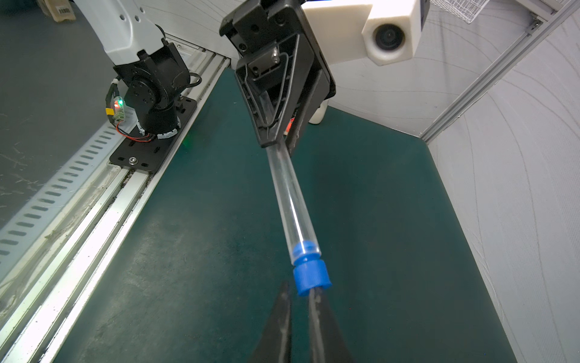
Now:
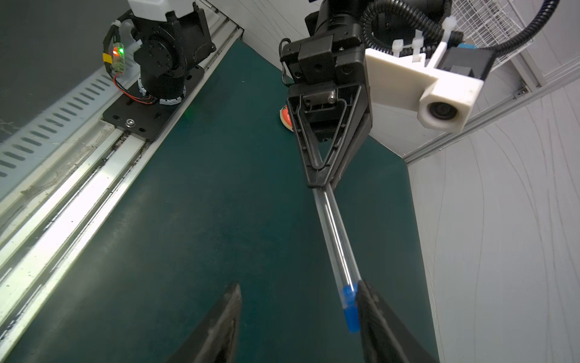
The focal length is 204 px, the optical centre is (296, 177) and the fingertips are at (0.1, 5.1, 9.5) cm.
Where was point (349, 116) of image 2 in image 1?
[292, 66]
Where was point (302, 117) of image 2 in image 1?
[251, 85]
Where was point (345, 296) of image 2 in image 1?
[294, 255]
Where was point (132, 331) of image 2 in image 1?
[149, 355]
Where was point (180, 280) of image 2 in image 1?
[192, 298]
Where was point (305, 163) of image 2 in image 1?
[256, 126]
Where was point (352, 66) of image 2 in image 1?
[284, 14]
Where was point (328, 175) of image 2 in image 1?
[278, 129]
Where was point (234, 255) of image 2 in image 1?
[244, 265]
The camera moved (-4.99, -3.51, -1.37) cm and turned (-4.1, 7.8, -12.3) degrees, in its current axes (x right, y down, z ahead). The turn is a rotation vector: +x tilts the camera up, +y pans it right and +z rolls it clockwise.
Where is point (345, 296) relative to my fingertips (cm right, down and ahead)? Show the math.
Match in image 1: (294, 255)
Lens distortion: small
Corrected for the turn = (294, 255) rotated by (4.1, -7.8, 12.3) degrees = (252, 235)
Parallax in x = 252 - 345 = -93 px
Pixels from centre = 252 - 296 = -44 px
Depth = (focal length × move right - pixels from centre × move ahead) / parallax = (204 × (-4.99) - (-44) × (-1.37)) / (-93) = (-1017.96 - 60.28) / (-93) = -1078.24 / (-93) = 11.6 cm
Right of the camera ≈ 2.7 cm
Down from the camera ≈ 6.4 cm
Offset = (right, down, depth) - fingertips = (2.7, 6.4, 11.6) - (0.1, 5.1, 9.5) = (2.6, 1.3, 2.1) cm
Between the fingers? no
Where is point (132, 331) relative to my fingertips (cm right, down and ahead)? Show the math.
Match in image 1: (149, 355)
Lens distortion: small
Corrected for the turn = (149, 355) rotated by (4.1, -7.8, 12.3) degrees = (75, 311)
Parallax in x = 75 - 132 = -57 px
Pixels from centre = 75 - 296 = -221 px
Depth = (focal length × move right - pixels from centre × move ahead) / parallax = (204 × (-4.99) - (-221) × (-1.37)) / (-57) = (-1017.96 - 302.77) / (-57) = -1320.73 / (-57) = 23.2 cm
Right of the camera ≈ -18.8 cm
Down from the camera ≈ 16.5 cm
Offset = (right, down, depth) - fingertips = (-18.8, 16.5, 23.2) - (0.1, 5.1, 9.5) = (-18.9, 11.4, 13.7) cm
Between the fingers? no
